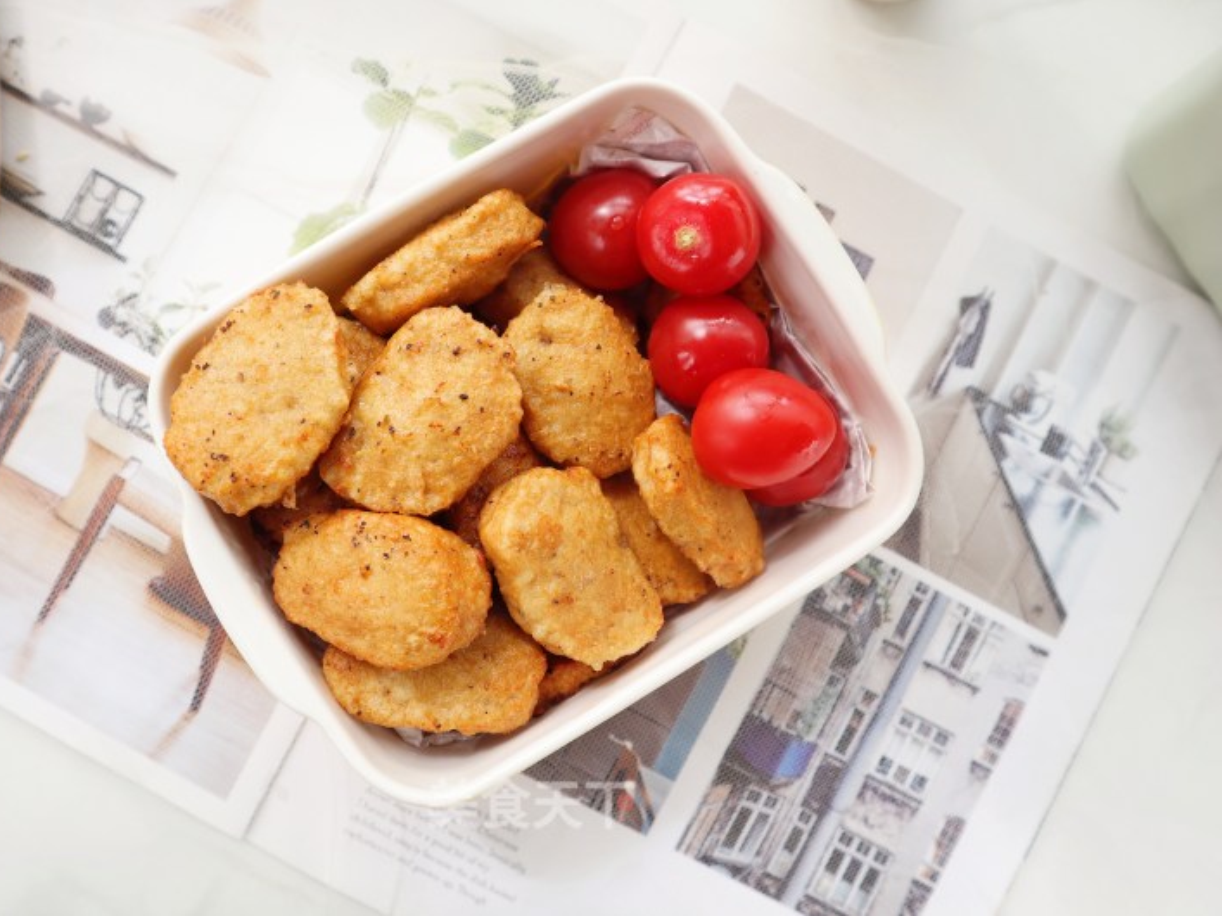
Estimate how far from the lens the tomato cluster seen at (704, 324) is. In centimetres, please.
Around 37.7 centimeters
Let me know the depth of the white ceramic baking dish seen at (690, 629). In centimetres, please.
Around 38.5 centimeters
Tell me which of the point at (229, 578) and the point at (823, 638) sits nearer to the lens.
The point at (229, 578)
Distance of the red cherry tomato seen at (759, 427) from the lens (centimetres)?
Around 36.0 centimeters
Next: the pile of nuggets seen at (460, 476) or the point at (50, 645), which is closer to the camera?
The pile of nuggets seen at (460, 476)
Depth of the point at (742, 740) from the viewer (centimetres)?
Around 43.8 centimeters
What distance is there between the red cherry tomato seen at (759, 427) and the pile of nuggets seen at (460, 476) (centimetres)?
Around 7.3 centimeters
